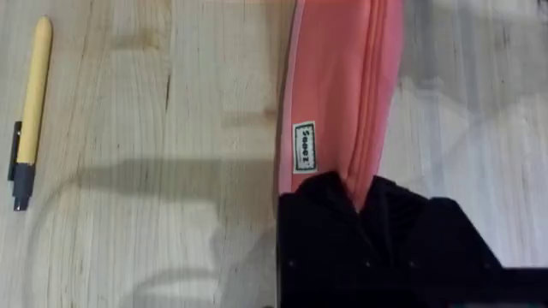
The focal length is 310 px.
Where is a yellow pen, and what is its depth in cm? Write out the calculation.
Position in the image: (27, 127)
Edge pixels: (17, 209), (41, 17)
Apparent size = √((41 - 17)² + (209 - 17)²) = 193 px
Physical size ≈ 14.5 cm
Distance from the camera = focal length · physical size / apparent size = 310 · 14.5 / 193 = 23.3 cm
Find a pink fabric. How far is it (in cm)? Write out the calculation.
Position in the image: (345, 52)
Edge pixels: (285, 93), (389, 106)
Apparent size = √((389 - 285)² + (106 - 93)²) = 105 px
Physical size ≈ 7.1 cm
Distance from the camera = focal length · physical size / apparent size = 310 · 7.1 / 105 = 21.0 cm
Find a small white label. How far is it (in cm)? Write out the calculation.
Position in the image: (305, 166)
Edge pixels: (304, 122), (305, 173)
Apparent size = √((305 - 304)² + (173 - 122)²) = 51 px
Physical size ≈ 3.4 cm
Distance from the camera = focal length · physical size / apparent size = 310 · 3.4 / 51 = 20.7 cm
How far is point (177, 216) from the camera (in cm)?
24.2
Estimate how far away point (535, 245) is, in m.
0.299
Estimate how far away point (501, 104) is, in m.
0.316
